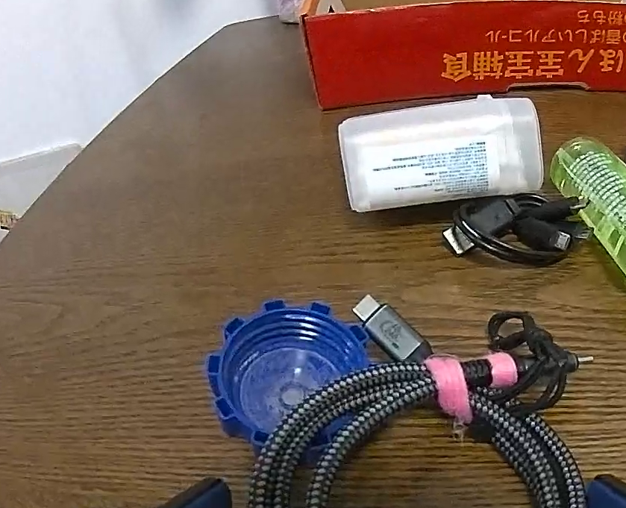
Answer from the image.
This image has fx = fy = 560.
**So how far away from us is pixel <194, 330> in this picture?
A. 37 centimetres
B. 23 centimetres**
B.

**how far away is pixel <578, 60> from the blue cap at <283, 371>
A. 31 centimetres
B. 4 centimetres
C. 15 centimetres
D. 8 centimetres**
A.

**How much extra distance from the camera does pixel <474, 51> have compared with the blue cap at <283, 371>?
A. 10 centimetres
B. 18 centimetres
C. 6 centimetres
D. 30 centimetres**
B.

**Which is the more faraway one, pixel <436, 472> or pixel <529, 45>?
A. pixel <436, 472>
B. pixel <529, 45>**
B.

**From this vantage point, how far off is pixel <465, 332>?
A. 20 centimetres
B. 44 centimetres
C. 29 centimetres
D. 65 centimetres**
A.

**Give the depth of pixel <578, 60> relative to the camera.
A. 23 centimetres
B. 15 centimetres
C. 34 centimetres
D. 52 centimetres**
C.

**If I'm looking through this camera, how far away is pixel <83, 16>?
A. 79 centimetres
B. 192 centimetres
C. 51 centimetres
D. 123 centimetres**
A.

**What's the distance between pixel <529, 45> and pixel <465, 332>?
A. 24 centimetres
B. 13 centimetres**
A.

